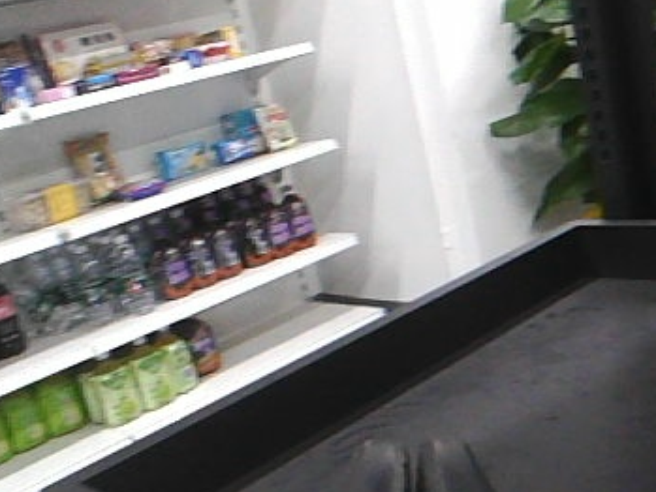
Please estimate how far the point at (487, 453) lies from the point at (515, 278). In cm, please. Just about 28.8 centimetres.
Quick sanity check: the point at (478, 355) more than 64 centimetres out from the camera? Yes.
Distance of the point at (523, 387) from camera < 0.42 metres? No.
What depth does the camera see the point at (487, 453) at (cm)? Estimated at 74.8 centimetres.
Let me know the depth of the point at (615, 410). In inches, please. The camera is 29.5 inches from the point at (615, 410).
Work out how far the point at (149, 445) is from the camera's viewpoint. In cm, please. That's 81.4 centimetres.
